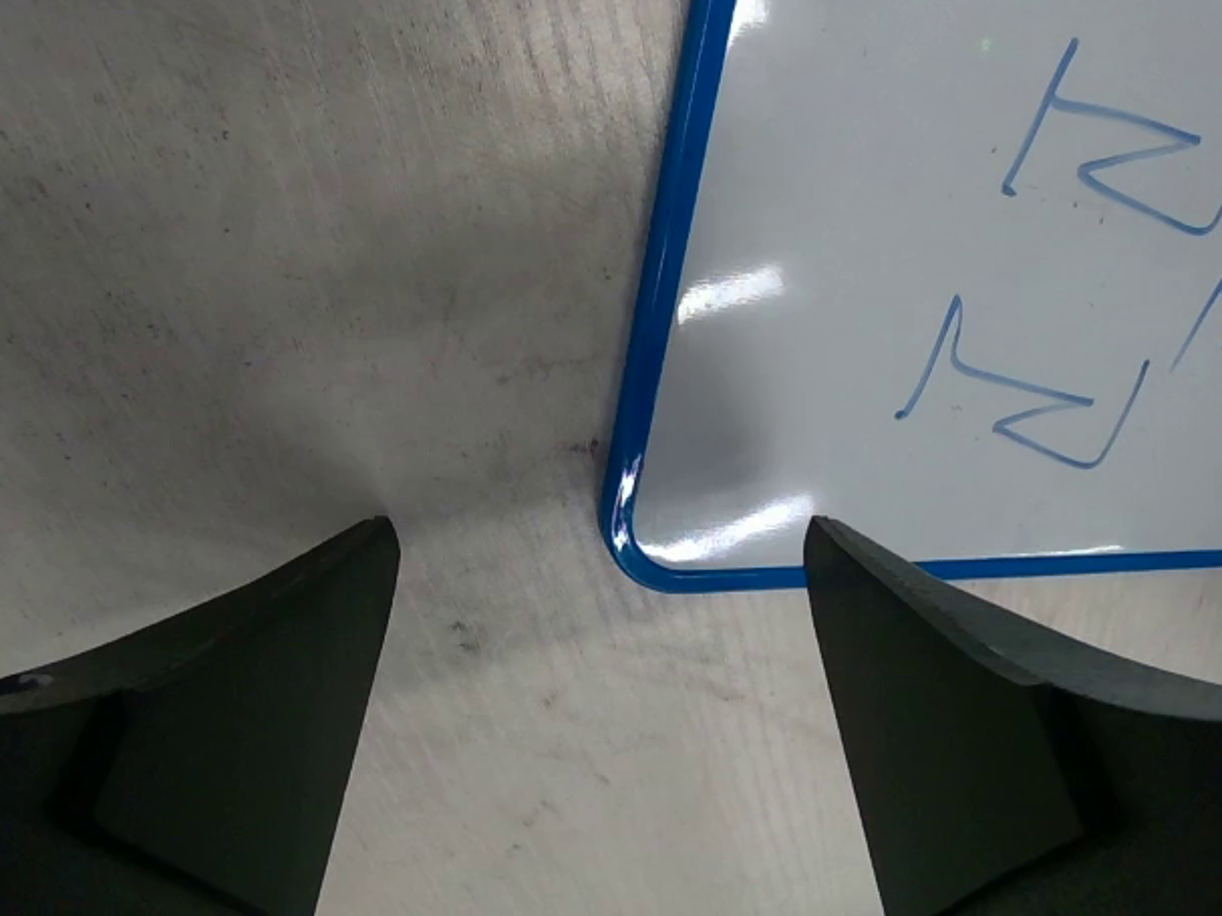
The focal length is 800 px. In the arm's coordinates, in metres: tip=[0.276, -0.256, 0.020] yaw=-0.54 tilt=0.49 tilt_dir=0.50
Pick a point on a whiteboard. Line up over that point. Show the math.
Whiteboard: at (939, 321)
Spot straight below the gripper: (555, 510)
Gap right in the image ≈ 0.079 m
Gap up in the image ≈ 0.036 m
Image right, in the arm's axes = (cos(yaw), sin(yaw)) = (cos(-0.54), sin(-0.54)) = (0.858, -0.514)
Image up, in the arm's axes = (-sin(yaw), cos(yaw)) = (0.514, 0.858)
Move = gap right × image right + gap up × image up = 0.079 × (0.858, -0.514) + 0.036 × (0.514, 0.858) = (0.086, -0.010) m
Goal = tip + move = (0.276, -0.256) + (0.086, -0.010) = (0.362, -0.266) m
Distance to move = √(0.086² + (-0.010)²) = 0.087 m
Already lined up (within 0.02 m)? 0.087 ≥ 0.02, so no
